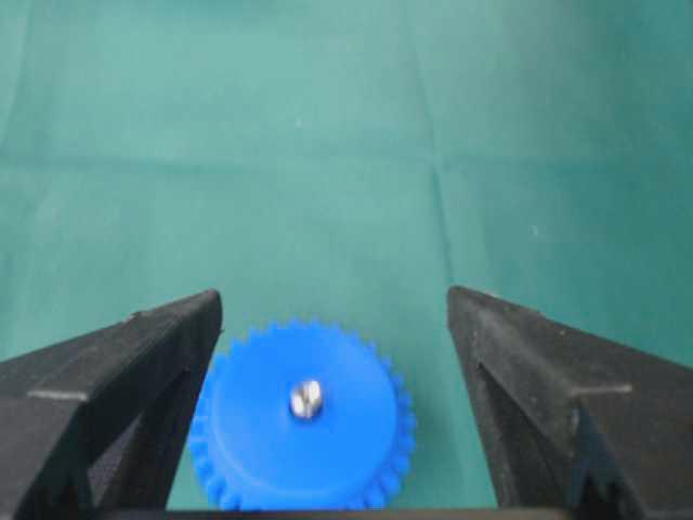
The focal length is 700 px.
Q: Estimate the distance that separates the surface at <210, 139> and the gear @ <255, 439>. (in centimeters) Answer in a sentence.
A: The real-world distance between the surface at <210, 139> and the gear @ <255, 439> is approximately 17.6 cm.
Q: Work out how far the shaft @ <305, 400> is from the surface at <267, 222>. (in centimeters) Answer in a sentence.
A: Between the shaft @ <305, 400> and the surface at <267, 222>, the distance is 11.5 cm.
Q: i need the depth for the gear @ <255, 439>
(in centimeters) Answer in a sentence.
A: From where the picture was taken, the gear @ <255, 439> is about 25.5 cm away.
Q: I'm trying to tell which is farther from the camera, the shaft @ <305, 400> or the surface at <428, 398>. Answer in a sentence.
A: Of the pair the shaft @ <305, 400> and the surface at <428, 398>, the one farther out is the surface at <428, 398>.
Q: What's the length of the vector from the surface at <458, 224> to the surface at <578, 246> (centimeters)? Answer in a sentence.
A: The direct distance between the surface at <458, 224> and the surface at <578, 246> works out to 6.2 cm.
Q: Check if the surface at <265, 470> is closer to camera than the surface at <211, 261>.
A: yes
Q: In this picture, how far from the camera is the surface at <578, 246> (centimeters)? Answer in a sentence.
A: Looking through the camera, the surface at <578, 246> is about 35.7 cm away.
